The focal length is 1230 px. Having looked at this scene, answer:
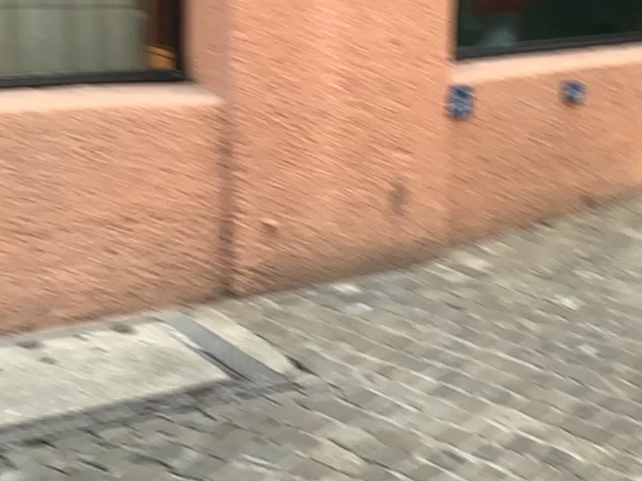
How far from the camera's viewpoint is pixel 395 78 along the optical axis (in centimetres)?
408

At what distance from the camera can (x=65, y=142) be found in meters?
3.60

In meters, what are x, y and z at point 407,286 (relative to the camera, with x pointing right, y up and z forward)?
(0.29, -0.16, 4.14)

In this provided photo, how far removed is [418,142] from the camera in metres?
4.22

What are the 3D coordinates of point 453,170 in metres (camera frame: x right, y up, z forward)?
(0.47, 0.25, 4.38)

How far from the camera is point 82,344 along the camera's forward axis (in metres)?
3.55

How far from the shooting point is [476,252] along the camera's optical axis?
4.54 m

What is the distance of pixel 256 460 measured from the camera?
2884mm

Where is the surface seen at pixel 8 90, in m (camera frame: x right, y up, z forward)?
(-0.96, 0.47, 3.88)

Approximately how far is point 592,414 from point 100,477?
1307mm

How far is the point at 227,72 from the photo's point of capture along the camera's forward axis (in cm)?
390

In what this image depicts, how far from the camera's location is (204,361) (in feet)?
11.3

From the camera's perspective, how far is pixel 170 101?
148 inches
